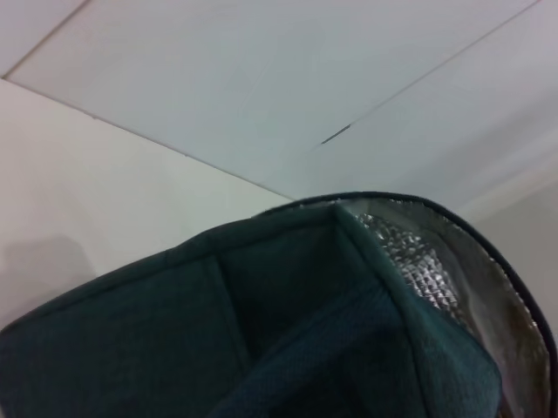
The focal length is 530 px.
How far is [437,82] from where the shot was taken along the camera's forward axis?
25.92 inches

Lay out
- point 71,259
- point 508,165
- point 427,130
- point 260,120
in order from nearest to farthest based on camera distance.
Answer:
point 71,259 < point 260,120 < point 427,130 < point 508,165

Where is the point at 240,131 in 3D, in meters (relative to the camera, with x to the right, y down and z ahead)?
(-0.036, -0.087, 0.574)

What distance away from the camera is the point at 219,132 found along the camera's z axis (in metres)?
0.56

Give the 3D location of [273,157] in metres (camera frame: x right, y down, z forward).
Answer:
(-0.001, -0.068, 0.660)

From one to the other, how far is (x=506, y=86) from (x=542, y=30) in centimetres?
11.6

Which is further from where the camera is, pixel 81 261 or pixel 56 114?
pixel 56 114

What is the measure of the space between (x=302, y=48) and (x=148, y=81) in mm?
144

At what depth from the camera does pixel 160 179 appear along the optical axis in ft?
1.65

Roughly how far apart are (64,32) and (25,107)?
0.06m

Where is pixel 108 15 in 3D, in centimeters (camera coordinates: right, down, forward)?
(-11.3, -13.5, 36.7)

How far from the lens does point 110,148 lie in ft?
1.50

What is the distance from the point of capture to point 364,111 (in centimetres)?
64.7

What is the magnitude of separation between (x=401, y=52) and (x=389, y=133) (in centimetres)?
18.7

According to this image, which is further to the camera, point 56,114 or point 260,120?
point 260,120

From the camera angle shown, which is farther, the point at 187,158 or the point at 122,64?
the point at 187,158

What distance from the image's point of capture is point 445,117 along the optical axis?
77.2cm

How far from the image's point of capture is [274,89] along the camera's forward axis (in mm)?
527

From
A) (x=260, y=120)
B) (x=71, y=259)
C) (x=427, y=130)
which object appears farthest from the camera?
(x=427, y=130)

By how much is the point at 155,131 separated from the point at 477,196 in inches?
38.68

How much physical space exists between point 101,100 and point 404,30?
0.30 metres

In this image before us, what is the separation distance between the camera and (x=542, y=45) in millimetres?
689

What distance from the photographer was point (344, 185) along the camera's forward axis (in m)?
0.85
